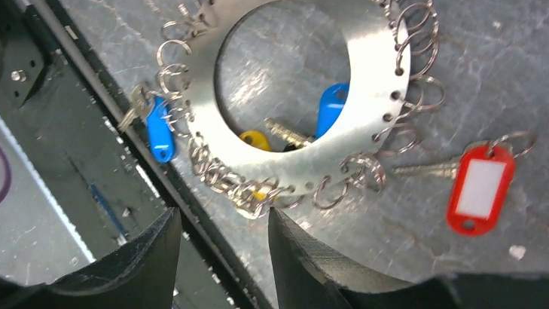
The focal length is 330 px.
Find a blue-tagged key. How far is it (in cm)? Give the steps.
Pixel: (334, 96)
Opposite edges: (321, 136), (338, 83)
Apparent size = √((338 − 321)² + (136 − 83)²) = 56 px
Physical size ≈ 3.0 cm
Distance = focal length × physical size ÷ apparent size = 330 × 3.0 ÷ 56 = 17.7 cm
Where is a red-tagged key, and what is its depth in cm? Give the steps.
Pixel: (486, 169)
Opposite edges: (469, 235), (491, 153)
Apparent size = √((491 − 469)² + (235 − 153)²) = 85 px
Physical size ≈ 4.5 cm
Distance = focal length × physical size ÷ apparent size = 330 × 4.5 ÷ 85 = 17.5 cm
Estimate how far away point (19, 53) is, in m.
0.285
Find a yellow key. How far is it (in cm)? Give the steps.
Pixel: (252, 137)
Opposite edges: (243, 132), (269, 145)
Apparent size = √((269 − 243)² + (145 − 132)²) = 29 px
Physical size ≈ 1.9 cm
Distance = focal length × physical size ÷ apparent size = 330 × 1.9 ÷ 29 = 21.6 cm
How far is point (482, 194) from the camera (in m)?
0.163
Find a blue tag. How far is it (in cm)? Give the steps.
Pixel: (160, 133)
Opposite edges: (154, 96), (164, 162)
Apparent size = √((164 − 154)² + (162 − 96)²) = 67 px
Physical size ≈ 4.9 cm
Distance = focal length × physical size ÷ apparent size = 330 × 4.9 ÷ 67 = 24.1 cm
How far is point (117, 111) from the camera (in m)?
0.271
